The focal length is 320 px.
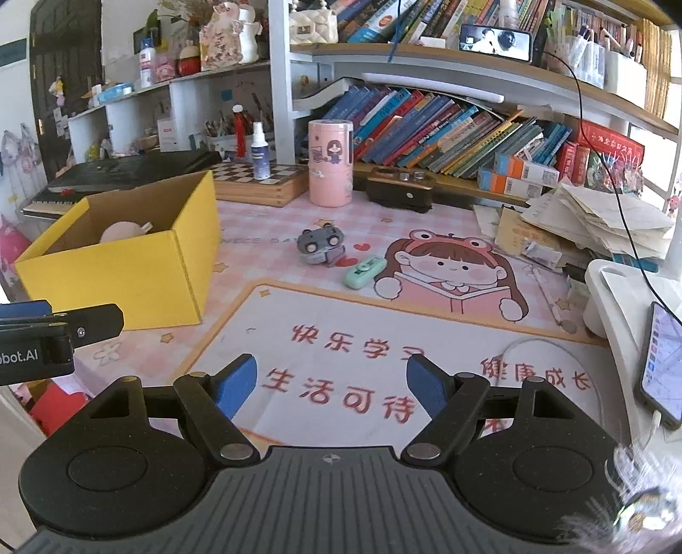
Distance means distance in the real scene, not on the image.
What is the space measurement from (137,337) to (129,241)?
12.2 centimetres

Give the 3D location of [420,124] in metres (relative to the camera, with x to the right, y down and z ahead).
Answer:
(0.203, -0.359, 0.635)

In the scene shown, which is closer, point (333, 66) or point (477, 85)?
point (477, 85)

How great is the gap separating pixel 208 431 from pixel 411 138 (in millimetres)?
733

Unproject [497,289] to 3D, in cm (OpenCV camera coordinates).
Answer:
(22.5, 0.9, 38.8)

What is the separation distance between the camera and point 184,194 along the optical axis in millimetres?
444

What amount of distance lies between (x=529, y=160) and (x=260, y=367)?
2.219 ft

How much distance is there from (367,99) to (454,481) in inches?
29.81

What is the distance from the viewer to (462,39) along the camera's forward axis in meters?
0.465

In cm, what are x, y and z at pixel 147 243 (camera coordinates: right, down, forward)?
(-17.5, -3.8, 26.7)

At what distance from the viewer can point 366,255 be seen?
18.02 inches

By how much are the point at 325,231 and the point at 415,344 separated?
0.192 meters

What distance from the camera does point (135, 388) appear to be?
0.076 m

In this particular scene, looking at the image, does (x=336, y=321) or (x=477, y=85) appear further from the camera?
(x=477, y=85)

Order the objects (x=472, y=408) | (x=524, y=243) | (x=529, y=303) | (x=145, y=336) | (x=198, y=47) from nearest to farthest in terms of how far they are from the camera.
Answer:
(x=472, y=408), (x=145, y=336), (x=529, y=303), (x=524, y=243), (x=198, y=47)

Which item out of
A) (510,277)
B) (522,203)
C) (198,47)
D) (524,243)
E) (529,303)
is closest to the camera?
(529,303)

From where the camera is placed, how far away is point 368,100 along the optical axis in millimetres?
646

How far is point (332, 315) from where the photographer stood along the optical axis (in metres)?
0.354

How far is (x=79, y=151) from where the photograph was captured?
1.066 m

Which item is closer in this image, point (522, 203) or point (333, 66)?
point (522, 203)

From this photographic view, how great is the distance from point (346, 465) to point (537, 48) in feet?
2.417

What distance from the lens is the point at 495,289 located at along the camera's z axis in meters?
0.388

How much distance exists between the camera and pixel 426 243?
48.9cm
